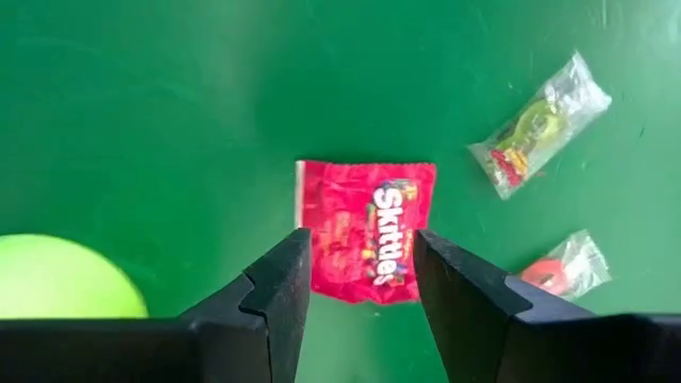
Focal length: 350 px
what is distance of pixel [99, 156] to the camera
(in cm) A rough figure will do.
17 centimetres.
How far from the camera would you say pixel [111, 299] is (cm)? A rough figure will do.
17 centimetres.
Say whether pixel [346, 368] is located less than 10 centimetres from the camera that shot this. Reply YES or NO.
NO.
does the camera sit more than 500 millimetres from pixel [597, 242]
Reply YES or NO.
NO.
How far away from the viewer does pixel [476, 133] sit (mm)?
185 millimetres.
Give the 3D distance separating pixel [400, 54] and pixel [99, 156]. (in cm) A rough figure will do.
16 centimetres.
